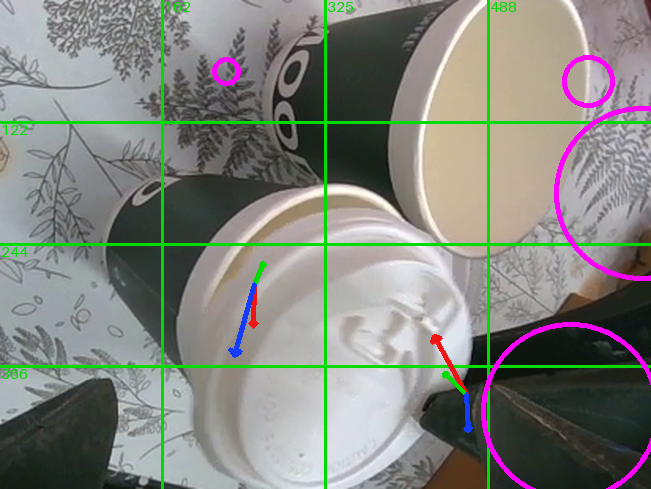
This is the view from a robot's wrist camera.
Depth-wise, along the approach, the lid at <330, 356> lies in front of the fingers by 18 mm.
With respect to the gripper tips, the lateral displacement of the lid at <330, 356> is 9 mm to the right.
